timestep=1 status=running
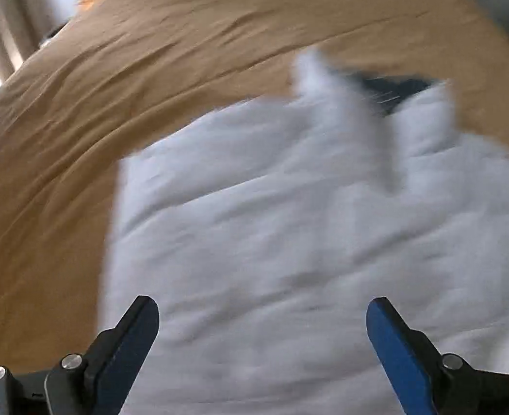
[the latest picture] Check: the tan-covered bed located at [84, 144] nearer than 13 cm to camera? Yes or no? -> no
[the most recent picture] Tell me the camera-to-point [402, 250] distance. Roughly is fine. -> 23 cm
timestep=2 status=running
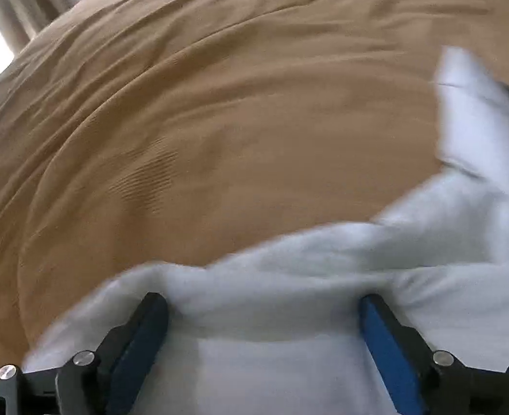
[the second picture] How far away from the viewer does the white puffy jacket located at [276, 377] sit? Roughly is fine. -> 10 cm
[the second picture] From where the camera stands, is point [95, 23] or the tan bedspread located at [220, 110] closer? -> the tan bedspread located at [220, 110]
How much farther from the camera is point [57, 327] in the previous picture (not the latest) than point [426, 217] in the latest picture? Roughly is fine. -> 6 cm
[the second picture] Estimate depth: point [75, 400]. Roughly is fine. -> 5 cm
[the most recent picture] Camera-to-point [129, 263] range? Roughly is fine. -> 15 cm
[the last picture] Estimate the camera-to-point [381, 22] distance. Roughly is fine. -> 24 cm
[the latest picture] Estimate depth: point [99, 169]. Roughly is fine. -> 19 cm
